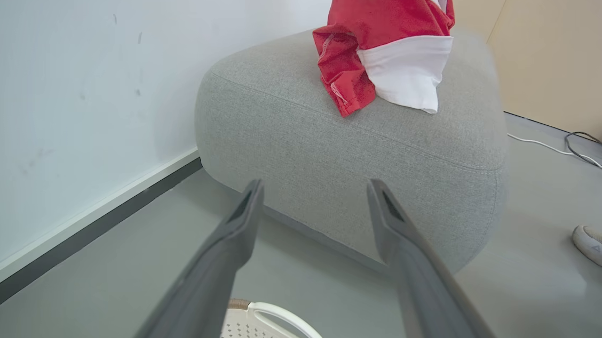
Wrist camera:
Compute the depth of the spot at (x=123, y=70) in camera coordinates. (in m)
0.450

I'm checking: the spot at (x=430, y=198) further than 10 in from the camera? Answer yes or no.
Yes.

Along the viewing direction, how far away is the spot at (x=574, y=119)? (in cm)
109.7

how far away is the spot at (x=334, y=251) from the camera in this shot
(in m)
0.544

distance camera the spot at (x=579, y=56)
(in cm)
99.6

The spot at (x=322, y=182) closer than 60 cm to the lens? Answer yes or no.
Yes.

